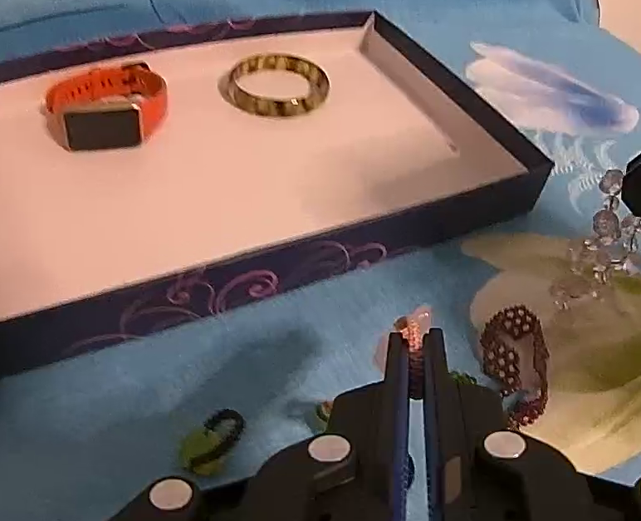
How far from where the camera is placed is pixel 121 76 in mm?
268

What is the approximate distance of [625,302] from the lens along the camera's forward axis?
213 mm

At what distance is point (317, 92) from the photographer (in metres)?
0.287

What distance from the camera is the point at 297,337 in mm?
189

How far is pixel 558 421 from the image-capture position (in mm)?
173

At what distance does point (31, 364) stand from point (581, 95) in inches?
15.78

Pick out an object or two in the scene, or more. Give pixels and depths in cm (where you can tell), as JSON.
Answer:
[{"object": "navy tray", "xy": [207, 290], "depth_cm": 17.7}, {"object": "clear crystal bead bracelet", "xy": [606, 234]}, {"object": "orange smartwatch", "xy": [107, 107], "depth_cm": 22.9}, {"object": "dark red beaded bracelet", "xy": [514, 358]}, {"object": "mottled bangle", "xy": [279, 83]}]

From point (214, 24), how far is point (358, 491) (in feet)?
0.953

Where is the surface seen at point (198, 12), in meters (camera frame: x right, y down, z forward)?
(-0.101, -0.187, 0.355)

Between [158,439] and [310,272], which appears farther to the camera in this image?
[310,272]

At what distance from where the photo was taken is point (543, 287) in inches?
8.52

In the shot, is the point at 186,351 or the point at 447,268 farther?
the point at 447,268

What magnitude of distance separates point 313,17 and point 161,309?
0.766 ft

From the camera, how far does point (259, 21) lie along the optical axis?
0.990 feet

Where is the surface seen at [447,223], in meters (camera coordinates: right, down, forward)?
(0.055, -0.016, 0.218)

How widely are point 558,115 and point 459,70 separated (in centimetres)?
8.0

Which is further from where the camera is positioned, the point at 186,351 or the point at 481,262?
the point at 481,262

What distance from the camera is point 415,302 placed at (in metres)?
0.205
